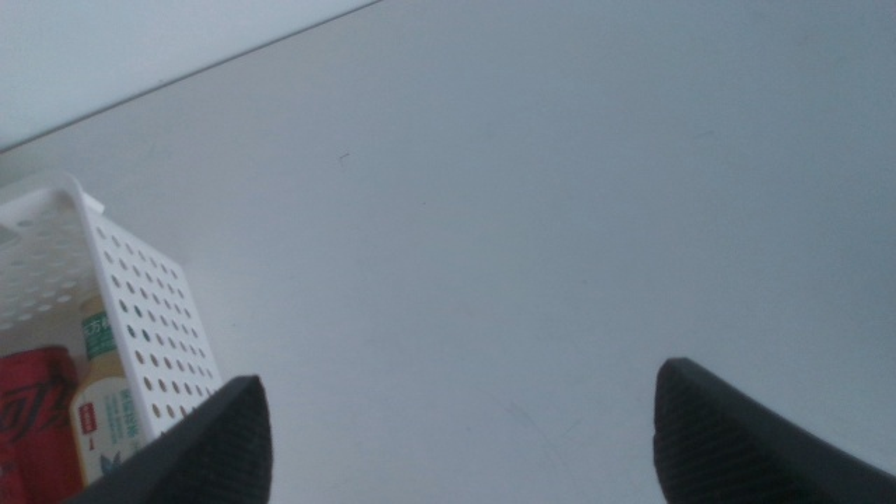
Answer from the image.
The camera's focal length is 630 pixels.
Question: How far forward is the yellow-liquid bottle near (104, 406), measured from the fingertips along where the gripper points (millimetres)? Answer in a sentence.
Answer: Along the tool axis, the yellow-liquid bottle near (104, 406) sits beyond the tool tip by 221 millimeters.

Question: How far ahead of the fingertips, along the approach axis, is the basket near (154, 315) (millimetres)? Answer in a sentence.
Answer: In the pointing direction, the distance still to close between the jaws and the basket near (154, 315) is 219 millimeters.

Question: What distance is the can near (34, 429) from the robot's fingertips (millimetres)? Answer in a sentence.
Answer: The straight-line distance between the gripper tips and the can near (34, 429) is 354 millimeters.

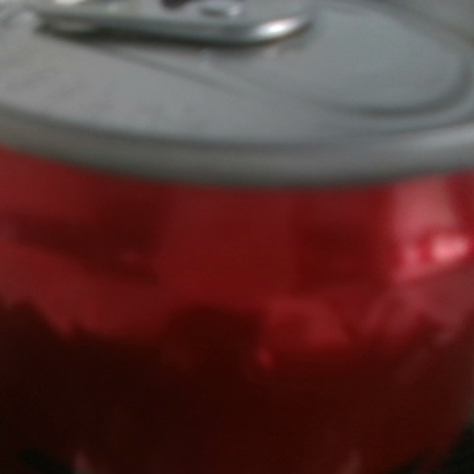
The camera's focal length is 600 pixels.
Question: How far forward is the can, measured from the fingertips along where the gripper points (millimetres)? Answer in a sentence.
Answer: Along the tool axis, the can sits beyond the tool tip by 171 millimeters.

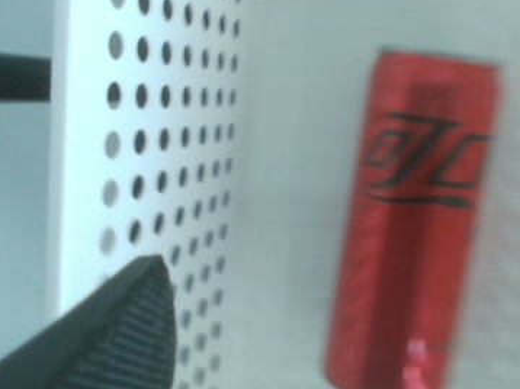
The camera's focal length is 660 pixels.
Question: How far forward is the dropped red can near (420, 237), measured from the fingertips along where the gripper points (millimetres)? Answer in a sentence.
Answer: Along the tool axis, the dropped red can near (420, 237) sits beyond the tool tip by 94 millimeters.

